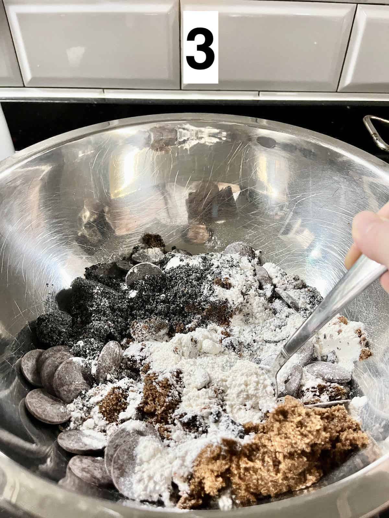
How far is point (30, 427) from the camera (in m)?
0.25
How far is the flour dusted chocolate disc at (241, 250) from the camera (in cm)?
39.2
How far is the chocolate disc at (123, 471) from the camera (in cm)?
22.0
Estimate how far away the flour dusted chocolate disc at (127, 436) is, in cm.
24.4
